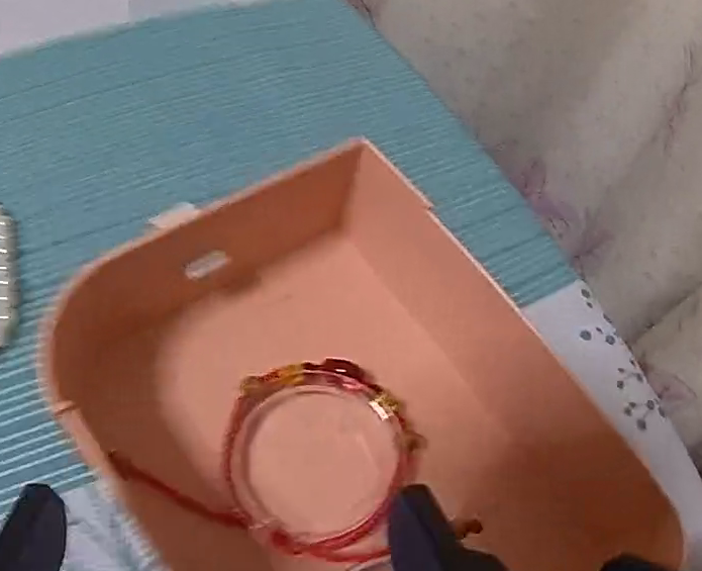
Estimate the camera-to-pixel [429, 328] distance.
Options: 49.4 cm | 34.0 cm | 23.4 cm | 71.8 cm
23.4 cm

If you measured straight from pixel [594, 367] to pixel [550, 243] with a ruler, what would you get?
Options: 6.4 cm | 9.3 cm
6.4 cm

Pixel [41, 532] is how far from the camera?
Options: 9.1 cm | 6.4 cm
9.1 cm

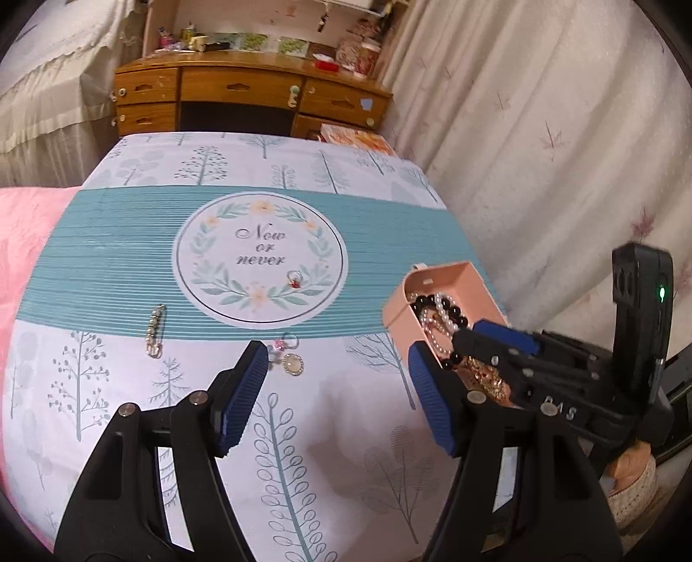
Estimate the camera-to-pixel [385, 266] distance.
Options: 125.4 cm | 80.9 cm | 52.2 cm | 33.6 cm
33.6 cm

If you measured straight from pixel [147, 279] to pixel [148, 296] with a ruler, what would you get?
2.2 cm

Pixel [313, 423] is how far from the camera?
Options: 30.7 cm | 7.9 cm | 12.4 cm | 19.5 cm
19.5 cm

